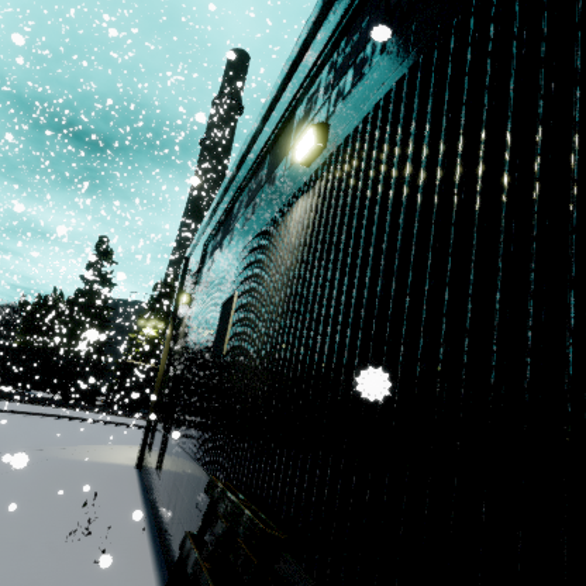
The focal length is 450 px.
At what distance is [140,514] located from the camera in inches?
282

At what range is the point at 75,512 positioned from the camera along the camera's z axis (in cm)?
899

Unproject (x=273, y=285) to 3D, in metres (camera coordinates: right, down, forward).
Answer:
(-0.22, -0.09, 5.20)

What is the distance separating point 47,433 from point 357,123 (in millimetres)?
23097

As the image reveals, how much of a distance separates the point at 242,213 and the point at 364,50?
193 inches

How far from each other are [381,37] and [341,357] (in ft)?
9.07

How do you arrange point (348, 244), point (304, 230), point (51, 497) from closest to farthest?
point (348, 244) < point (304, 230) < point (51, 497)

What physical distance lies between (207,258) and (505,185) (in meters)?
11.5

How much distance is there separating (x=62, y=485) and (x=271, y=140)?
31.8ft

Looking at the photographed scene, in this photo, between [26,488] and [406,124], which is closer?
[406,124]

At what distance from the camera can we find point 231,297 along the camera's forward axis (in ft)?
23.7

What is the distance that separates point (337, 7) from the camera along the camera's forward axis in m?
5.60

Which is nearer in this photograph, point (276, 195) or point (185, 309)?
point (276, 195)

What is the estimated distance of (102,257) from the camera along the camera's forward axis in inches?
2140

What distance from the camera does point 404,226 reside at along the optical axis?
2.79 meters

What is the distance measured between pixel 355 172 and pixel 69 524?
27.4ft

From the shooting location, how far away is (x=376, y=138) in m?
3.52

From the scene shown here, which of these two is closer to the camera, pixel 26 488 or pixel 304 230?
pixel 304 230

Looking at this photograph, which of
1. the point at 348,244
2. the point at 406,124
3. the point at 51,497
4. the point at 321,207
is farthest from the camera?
the point at 51,497

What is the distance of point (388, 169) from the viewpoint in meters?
3.20

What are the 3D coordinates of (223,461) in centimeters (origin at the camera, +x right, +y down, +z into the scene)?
(-84, 203, 538)

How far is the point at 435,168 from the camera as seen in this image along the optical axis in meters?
2.63

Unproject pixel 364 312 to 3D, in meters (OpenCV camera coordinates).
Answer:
(0.47, 0.12, 3.00)
